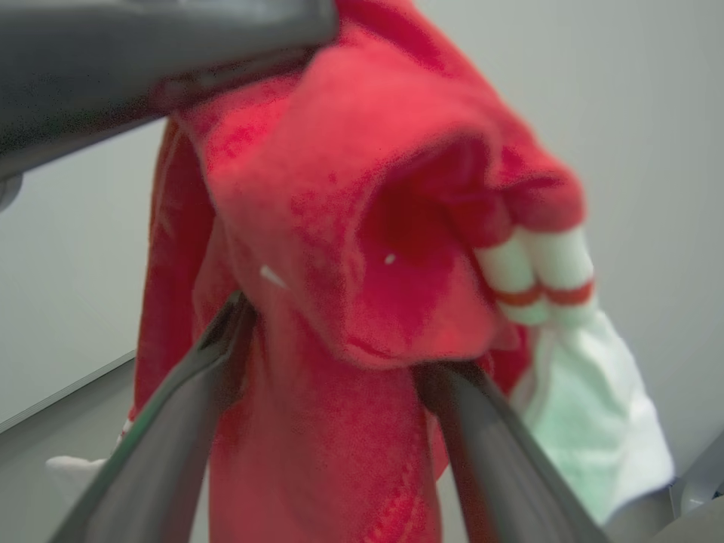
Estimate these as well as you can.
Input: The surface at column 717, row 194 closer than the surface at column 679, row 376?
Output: Yes.
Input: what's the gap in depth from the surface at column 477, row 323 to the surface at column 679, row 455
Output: 53.8 cm.
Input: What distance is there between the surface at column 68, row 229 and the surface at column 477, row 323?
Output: 60.5 cm.
